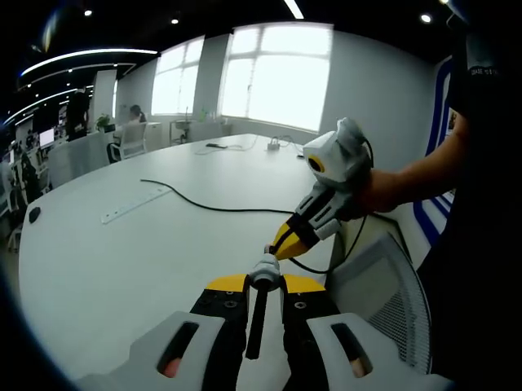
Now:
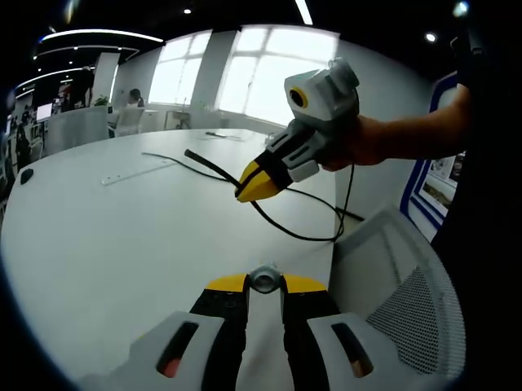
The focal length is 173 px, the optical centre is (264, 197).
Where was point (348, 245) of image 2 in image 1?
[341, 278]
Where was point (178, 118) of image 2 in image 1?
[181, 128]
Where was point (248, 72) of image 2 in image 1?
[246, 75]
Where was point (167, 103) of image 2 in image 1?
[170, 114]
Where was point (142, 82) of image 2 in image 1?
[142, 95]
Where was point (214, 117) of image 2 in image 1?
[217, 124]
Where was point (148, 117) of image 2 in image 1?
[152, 130]
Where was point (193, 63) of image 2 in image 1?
[190, 71]
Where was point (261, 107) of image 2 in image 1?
[263, 109]
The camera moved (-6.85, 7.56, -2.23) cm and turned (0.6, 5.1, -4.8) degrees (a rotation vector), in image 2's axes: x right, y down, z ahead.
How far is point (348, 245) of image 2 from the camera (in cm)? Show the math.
Match in image 1: (341, 278)
Lens distortion: too large to triangulate
Depth ≈ 35.2 cm
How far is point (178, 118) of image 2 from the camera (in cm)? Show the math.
Match in image 1: (181, 128)
Lens distortion: too large to triangulate
Depth ≈ 283.9 cm
